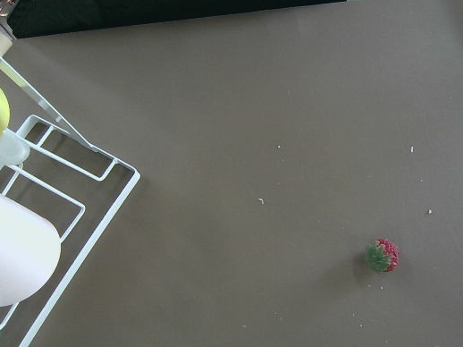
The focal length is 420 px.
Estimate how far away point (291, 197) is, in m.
0.43
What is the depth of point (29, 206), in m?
0.42
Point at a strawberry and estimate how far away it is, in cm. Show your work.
Pixel: (382, 254)
Opposite edges: (366, 255), (398, 255)
Size in the image = 398 - 366 = 32 px
True size ≈ 3.0 cm
Distance = focal length * true size / size in the image = 420 * 3.0 / 32 = 39.4 cm
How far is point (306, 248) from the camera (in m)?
0.42
